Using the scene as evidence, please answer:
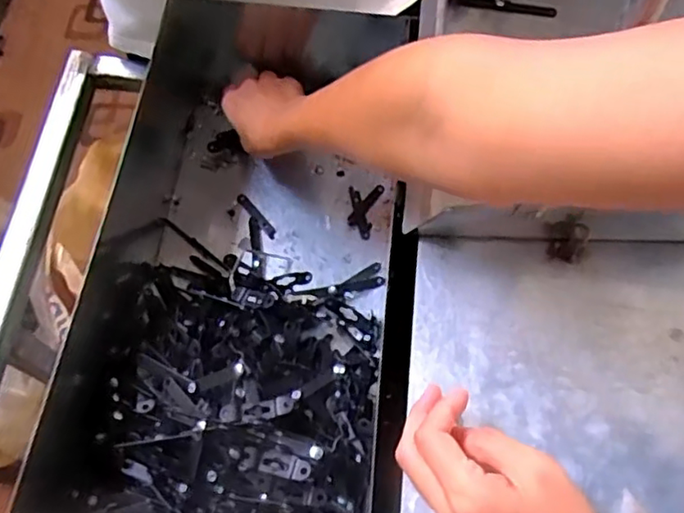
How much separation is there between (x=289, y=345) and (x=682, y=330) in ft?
0.87

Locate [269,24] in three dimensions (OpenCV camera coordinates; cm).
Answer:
(-6.2, -19.8, 53.2)

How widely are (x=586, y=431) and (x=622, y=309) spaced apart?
3.42 inches

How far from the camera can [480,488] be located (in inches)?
11.28

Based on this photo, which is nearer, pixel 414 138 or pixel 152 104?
pixel 414 138

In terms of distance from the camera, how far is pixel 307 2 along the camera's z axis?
534 millimetres

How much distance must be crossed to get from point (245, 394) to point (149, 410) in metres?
0.07

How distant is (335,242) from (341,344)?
0.315 ft

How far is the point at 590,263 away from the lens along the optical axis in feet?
1.35

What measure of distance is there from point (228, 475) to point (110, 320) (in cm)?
18.4

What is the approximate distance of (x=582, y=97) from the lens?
0.780 ft

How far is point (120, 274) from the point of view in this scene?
51.9cm

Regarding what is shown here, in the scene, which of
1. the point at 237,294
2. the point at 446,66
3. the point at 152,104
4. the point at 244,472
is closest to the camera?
the point at 446,66

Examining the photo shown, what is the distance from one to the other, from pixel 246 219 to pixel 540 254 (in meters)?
0.26

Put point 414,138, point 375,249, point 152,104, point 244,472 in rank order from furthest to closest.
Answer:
point 152,104 > point 375,249 > point 244,472 > point 414,138

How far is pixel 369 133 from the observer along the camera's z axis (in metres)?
0.34

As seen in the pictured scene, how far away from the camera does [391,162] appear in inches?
13.63

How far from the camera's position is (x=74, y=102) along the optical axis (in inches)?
24.11

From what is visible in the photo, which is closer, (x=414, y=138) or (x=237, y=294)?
(x=414, y=138)

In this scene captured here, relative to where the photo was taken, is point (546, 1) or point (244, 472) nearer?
point (244, 472)

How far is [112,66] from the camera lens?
0.64 metres

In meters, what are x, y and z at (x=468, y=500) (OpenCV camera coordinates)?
(0.059, 0.114, 0.286)

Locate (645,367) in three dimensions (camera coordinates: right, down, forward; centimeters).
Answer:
(18.8, 6.9, 37.3)
